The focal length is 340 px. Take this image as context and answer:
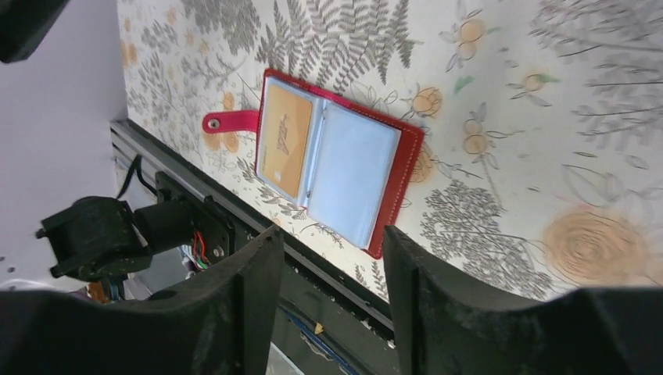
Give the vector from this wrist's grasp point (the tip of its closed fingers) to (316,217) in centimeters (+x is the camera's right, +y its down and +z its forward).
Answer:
(-1.5, 0.3, 13.2)

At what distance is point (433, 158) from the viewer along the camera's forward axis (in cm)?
21.2

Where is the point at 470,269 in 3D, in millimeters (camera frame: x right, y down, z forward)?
(85, 49, 213)

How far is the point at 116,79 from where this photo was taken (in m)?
0.593

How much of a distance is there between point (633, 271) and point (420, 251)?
126 mm

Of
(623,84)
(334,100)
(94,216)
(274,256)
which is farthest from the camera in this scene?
(94,216)

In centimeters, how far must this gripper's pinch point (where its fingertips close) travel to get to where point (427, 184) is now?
9.5

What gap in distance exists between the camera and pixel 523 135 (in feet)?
0.574

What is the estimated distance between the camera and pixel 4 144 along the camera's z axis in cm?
52.1

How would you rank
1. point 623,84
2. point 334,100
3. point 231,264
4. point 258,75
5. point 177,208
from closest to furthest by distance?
point 231,264
point 623,84
point 334,100
point 258,75
point 177,208

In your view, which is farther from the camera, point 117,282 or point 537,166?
point 117,282

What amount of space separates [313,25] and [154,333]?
24.8 cm

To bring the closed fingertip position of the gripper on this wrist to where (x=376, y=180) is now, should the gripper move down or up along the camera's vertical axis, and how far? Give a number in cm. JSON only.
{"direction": "up", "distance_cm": 2.5}

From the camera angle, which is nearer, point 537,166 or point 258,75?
point 537,166

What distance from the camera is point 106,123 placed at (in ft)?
2.015

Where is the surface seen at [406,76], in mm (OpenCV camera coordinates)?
(45, -72, 211)

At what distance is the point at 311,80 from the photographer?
0.866 ft

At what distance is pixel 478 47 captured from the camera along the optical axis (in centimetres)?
17.9

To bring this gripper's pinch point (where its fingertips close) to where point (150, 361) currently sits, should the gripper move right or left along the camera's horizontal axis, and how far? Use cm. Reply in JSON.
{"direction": "left", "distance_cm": 2.6}

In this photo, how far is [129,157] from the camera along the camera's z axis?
0.590 m

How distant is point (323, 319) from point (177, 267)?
13.40 inches

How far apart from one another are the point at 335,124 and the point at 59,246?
313 millimetres

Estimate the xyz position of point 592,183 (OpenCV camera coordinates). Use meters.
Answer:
(0.123, -0.004, 0.160)

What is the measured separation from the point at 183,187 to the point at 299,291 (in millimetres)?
225

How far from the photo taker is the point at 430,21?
0.193 meters

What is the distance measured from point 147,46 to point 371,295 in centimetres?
42.4
